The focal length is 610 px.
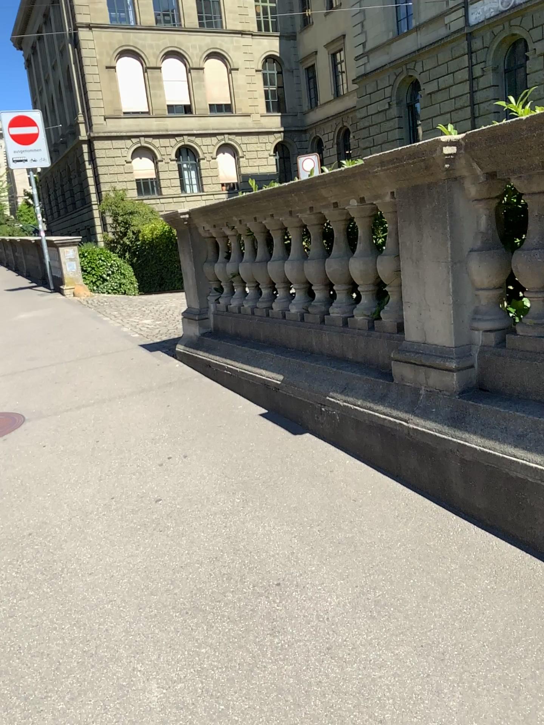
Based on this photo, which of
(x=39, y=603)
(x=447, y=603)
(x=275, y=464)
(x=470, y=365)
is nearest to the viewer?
(x=447, y=603)

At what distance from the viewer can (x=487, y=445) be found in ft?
7.78

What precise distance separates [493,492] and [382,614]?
69 cm

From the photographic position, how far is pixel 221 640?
199cm

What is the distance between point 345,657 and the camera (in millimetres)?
1855

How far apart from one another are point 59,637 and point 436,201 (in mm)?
2239

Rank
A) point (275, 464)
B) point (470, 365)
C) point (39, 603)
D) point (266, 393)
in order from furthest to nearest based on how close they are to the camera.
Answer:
point (266, 393)
point (275, 464)
point (470, 365)
point (39, 603)

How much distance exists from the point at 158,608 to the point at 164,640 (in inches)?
6.9

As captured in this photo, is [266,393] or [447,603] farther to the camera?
[266,393]

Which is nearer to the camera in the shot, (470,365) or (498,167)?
(498,167)

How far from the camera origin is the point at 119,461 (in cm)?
344

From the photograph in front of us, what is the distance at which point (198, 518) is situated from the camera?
2764 mm

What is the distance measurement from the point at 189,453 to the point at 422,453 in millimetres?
1376

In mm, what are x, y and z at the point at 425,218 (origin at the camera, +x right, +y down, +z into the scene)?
(665, -623, 2662)

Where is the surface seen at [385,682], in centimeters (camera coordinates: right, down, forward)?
(32, 92, 174)

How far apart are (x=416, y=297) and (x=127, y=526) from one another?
1679 millimetres

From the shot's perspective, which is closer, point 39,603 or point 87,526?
point 39,603

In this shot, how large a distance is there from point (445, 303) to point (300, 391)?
1.24 meters

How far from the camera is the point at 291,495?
2889 millimetres

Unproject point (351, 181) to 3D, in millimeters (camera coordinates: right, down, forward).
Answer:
(389, -891, 3023)

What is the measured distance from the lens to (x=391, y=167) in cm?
271

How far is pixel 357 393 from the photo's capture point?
3.17 meters

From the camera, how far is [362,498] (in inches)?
110
